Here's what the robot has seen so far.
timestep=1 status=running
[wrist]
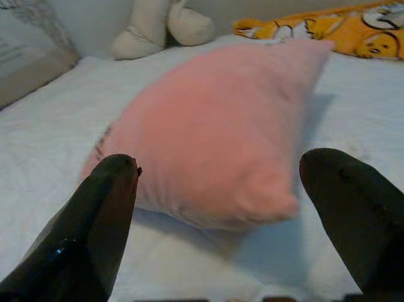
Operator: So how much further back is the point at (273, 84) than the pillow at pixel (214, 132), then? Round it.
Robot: by 0.06 meters
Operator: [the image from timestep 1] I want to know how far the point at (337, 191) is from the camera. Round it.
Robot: Around 0.08 meters.
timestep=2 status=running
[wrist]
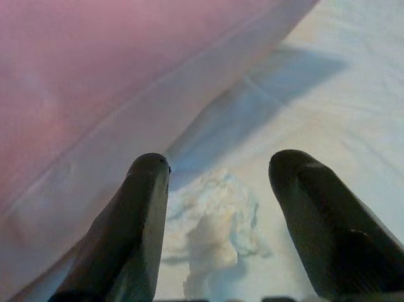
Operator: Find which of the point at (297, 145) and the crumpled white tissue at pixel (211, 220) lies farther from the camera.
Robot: The point at (297, 145) is more distant.
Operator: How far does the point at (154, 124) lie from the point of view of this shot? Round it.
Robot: About 0.14 meters.
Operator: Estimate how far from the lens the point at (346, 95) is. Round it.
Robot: That's 0.24 meters.
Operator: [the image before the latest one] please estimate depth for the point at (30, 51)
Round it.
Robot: 0.92 meters from the camera.
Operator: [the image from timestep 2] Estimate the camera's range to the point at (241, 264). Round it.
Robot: 0.15 meters.
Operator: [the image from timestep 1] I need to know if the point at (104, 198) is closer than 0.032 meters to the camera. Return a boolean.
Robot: false
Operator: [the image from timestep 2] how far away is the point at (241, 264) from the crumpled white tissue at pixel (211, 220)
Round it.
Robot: Roughly 0.03 meters in a straight line.
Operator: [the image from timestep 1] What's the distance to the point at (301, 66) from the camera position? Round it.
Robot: 0.34 meters from the camera.
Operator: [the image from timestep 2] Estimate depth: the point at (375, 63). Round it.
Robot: It's about 0.26 meters away.
